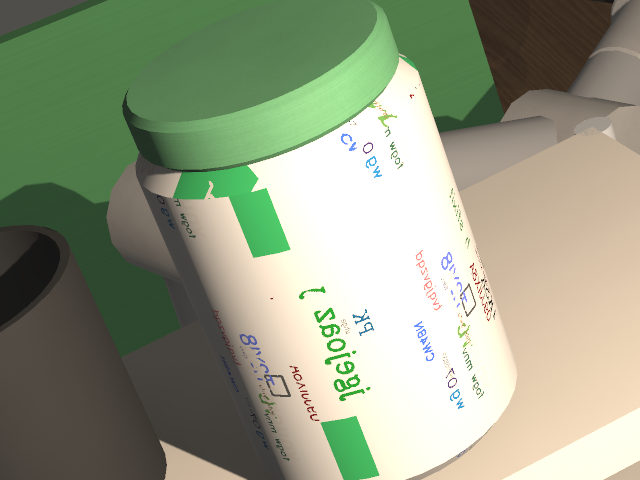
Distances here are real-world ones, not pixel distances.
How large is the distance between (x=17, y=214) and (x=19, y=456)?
1.00 m

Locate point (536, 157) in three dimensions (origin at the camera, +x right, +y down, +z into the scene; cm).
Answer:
(7.9, -3.0, 64.2)

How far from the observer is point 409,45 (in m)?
1.50

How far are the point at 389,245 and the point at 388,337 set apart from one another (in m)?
0.03

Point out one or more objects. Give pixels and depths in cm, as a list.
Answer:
- jar [322, 241]: 45.4 cm

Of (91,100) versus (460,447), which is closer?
(460,447)

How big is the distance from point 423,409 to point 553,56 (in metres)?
3.42

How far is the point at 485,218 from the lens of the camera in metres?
0.62

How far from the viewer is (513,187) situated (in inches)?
24.74

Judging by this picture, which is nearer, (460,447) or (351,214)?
(351,214)

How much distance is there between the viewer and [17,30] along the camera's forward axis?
143.8 centimetres

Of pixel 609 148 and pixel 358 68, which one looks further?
pixel 609 148

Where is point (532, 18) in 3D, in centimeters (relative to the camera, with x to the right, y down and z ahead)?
(48.7, -50.8, 405.6)

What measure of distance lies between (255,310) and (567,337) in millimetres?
114

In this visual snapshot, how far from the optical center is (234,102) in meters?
0.45

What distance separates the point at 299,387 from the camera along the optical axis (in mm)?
478

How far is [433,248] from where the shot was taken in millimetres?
472

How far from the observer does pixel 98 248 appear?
1513 mm
